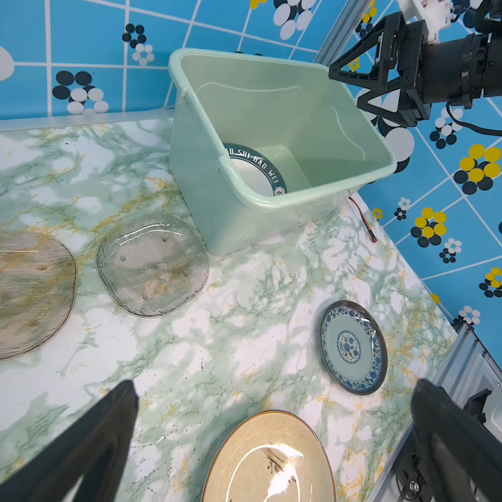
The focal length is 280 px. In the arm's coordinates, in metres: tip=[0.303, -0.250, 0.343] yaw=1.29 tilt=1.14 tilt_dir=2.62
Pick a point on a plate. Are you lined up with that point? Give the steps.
Plate: at (270, 464)
Spot straight below the gripper: (144, 431)
Gap right in the image ≈ 0.167 m
Gap up in the image ≈ -0.033 m
Image right, in the arm's axes = (cos(yaw), sin(yaw)) = (cos(1.29), sin(1.29)) = (0.277, 0.961)
Image up, in the arm's axes = (-sin(yaw), cos(yaw)) = (-0.961, 0.277)
Move = gap right * image right + gap up * image up = 0.167 * (0.277, 0.961) + (-0.033) * (-0.961, 0.277) = (0.078, 0.151) m
Goal = tip + move = (0.303, -0.250) + (0.078, 0.151) = (0.381, -0.099) m
Length of the move = sqrt(0.078^2 + 0.151^2) = 0.170 m
Lined up (within 0.02 m)? 0.170 >= 0.02, so no
